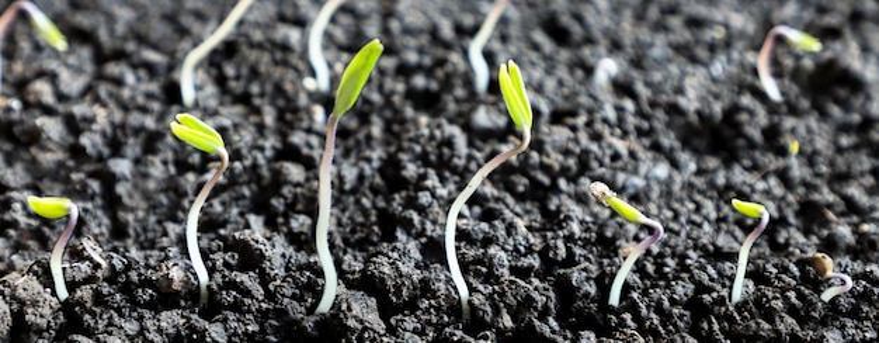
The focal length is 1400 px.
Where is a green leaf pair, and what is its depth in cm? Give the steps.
Location: (357, 76)
Opposite edges: (334, 114), (377, 38)
Size in the image = √((377 - 334)² + (114 - 38)²) = 87 px
True size ≈ 1.5 cm
Depth = focal length × true size / size in the image = 1400 × 1.5 / 87 = 24.1 cm
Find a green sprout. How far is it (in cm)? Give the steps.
Location: (326, 163)
Opposite edges: (315, 312), (365, 45)
Size in the image = √((365 - 315)² + (312 - 45)²) = 272 px
True size ≈ 4.9 cm
Depth = focal length × true size / size in the image = 1400 × 4.9 / 272 = 25.2 cm
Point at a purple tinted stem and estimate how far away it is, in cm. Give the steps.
Location: (326, 219)
Opposite edges: (325, 312), (332, 114)
Size in the image = √((332 - 325)² + (312 - 114)²) = 198 px
True size ≈ 3.7 cm
Depth = focal length × true size / size in the image = 1400 × 3.7 / 198 = 26.2 cm
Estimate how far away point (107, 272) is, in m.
0.275
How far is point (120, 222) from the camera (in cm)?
30.0
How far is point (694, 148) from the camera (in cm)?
33.0
